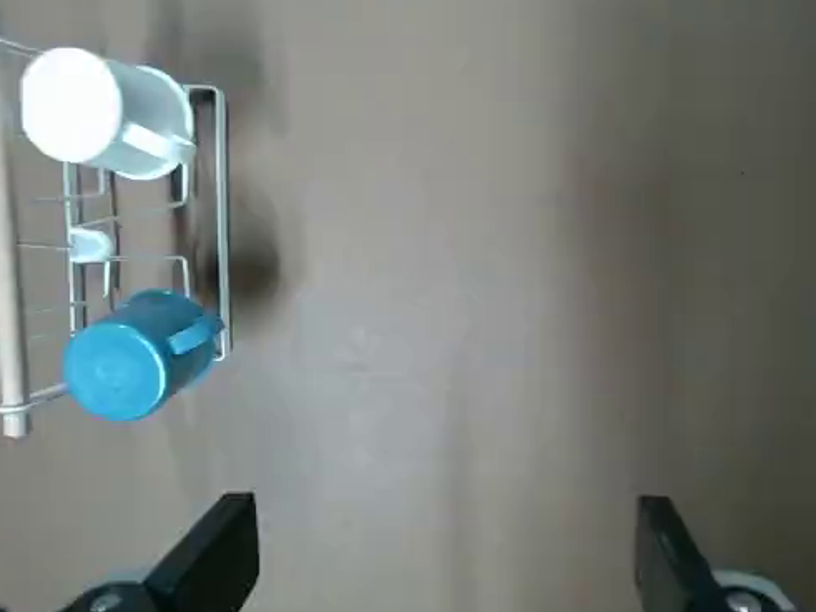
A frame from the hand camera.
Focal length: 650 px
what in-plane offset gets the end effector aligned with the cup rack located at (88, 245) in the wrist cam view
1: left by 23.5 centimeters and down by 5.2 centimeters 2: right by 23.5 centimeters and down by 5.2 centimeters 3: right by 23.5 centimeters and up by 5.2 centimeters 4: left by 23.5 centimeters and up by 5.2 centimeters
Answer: 4: left by 23.5 centimeters and up by 5.2 centimeters
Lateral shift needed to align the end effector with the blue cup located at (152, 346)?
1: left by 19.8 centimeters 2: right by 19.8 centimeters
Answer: 1: left by 19.8 centimeters
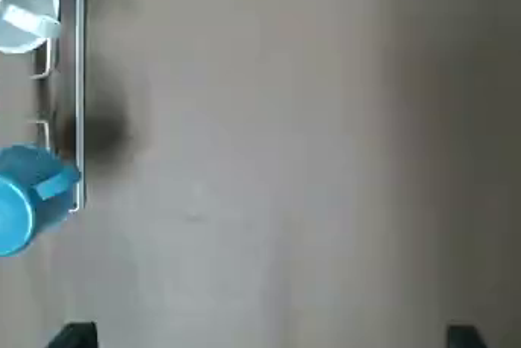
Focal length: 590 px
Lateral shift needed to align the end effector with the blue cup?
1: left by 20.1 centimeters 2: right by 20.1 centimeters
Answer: 1: left by 20.1 centimeters
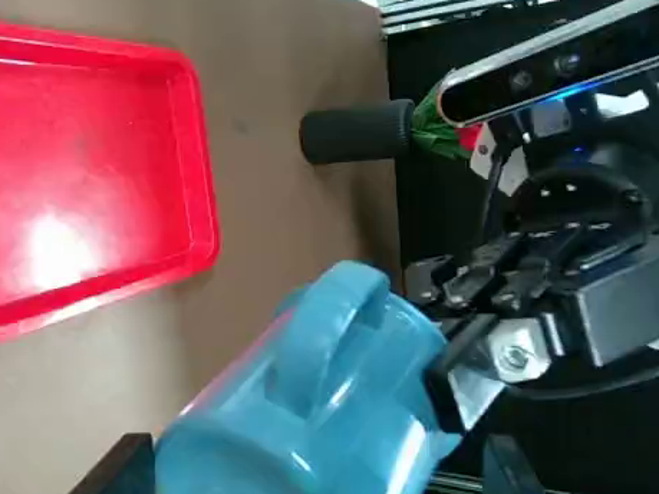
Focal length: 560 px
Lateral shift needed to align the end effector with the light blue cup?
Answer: left by 0.5 centimeters
